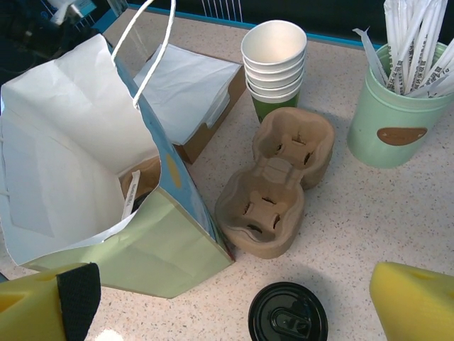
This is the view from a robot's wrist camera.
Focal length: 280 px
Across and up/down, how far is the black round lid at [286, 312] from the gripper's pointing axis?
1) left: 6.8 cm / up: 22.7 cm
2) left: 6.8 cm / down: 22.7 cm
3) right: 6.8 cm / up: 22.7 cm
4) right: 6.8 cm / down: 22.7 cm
4

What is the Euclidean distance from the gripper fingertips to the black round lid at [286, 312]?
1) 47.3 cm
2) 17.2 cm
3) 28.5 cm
3

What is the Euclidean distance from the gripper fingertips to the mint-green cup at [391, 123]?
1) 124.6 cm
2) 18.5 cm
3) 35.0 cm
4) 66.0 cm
3

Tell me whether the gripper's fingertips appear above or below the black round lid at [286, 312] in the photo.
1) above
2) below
1

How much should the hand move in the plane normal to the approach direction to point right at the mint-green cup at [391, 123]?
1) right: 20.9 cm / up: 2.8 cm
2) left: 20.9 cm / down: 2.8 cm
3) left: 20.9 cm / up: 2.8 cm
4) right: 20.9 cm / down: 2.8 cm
4

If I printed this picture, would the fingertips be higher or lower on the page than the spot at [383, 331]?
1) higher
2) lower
1

